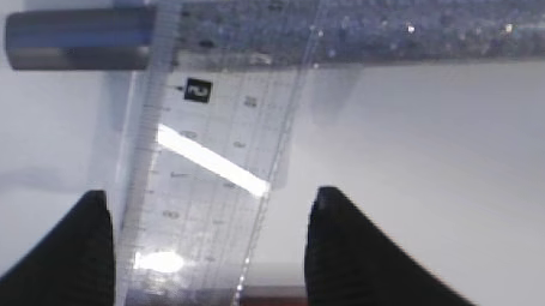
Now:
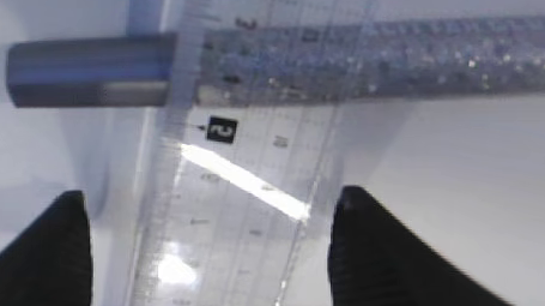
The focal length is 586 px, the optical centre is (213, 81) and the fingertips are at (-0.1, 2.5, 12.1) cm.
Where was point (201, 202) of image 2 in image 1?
[180, 157]
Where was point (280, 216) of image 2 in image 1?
[251, 171]
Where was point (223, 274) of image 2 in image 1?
[199, 225]
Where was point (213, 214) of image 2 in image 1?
[191, 167]
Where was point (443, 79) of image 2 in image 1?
[395, 46]
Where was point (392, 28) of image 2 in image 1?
[350, 0]
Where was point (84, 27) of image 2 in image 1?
out of view
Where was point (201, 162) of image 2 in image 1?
[180, 121]
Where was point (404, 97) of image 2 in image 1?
[360, 62]
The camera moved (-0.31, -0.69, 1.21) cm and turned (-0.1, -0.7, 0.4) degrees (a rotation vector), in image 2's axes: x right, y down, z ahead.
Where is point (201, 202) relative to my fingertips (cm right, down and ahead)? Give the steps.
Match in image 1: (180, 157)
Lens distortion: small
Corrected for the turn = (180, 157) rotated by (0.1, 0.7, -0.4) degrees = (188, 156)
Disparity in y = 156 - 202 = -46 px
Pixels from centre = 156 - 81 = 75 px
Depth = (focal length * move down - pixels from centre * move ahead) / disparity = (586 * (-0.69) - 75 * 1.21) / (-46) = (-404.34 - 90.75) / (-46) = -495.09 / (-46) = 10.8 cm
Right of the camera = (x - centre x) * depth / focal length = (201 - 213) * 10.8 / 586 = -0.2 cm
Down from the camera = (y - centre y) * depth / focal length = (202 - 81) * 10.8 / 586 = 2.2 cm
From the fingertips = (right, down, depth) - fingertips = (-0.2, 2.2, 10.8) - (-0.1, 2.5, 12.1) = (-0.1, -0.3, -1.3) cm
Would closing now pinch that exact spot? yes
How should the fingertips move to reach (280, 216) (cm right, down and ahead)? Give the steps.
Match in image 1: (251, 171)
Lens distortion: small
Corrected for the turn = (251, 171) rotated by (0.1, 0.7, -0.4) degrees = (259, 170)
Disparity in y = 170 - 216 = -46 px
Pixels from centre = 170 - 81 = 89 px
Depth = (focal length * move down - pixels from centre * move ahead) / disparity = (586 * (-0.69) - 89 * 1.21) / (-46) = (-404.34 - 107.69) / (-46) = -512.03 / (-46) = 11.1 cm
Right of the camera = (x - centre x) * depth / focal length = (280 - 213) * 11.1 / 586 = 1.3 cm
Down from the camera = (y - centre y) * depth / focal length = (216 - 81) * 11.1 / 586 = 2.6 cm
From the fingertips = (right, down, depth) - fingertips = (1.3, 2.6, 11.1) - (-0.1, 2.5, 12.1) = (1.4, 0.1, -1.0) cm
Would closing now pinch that exact spot? yes
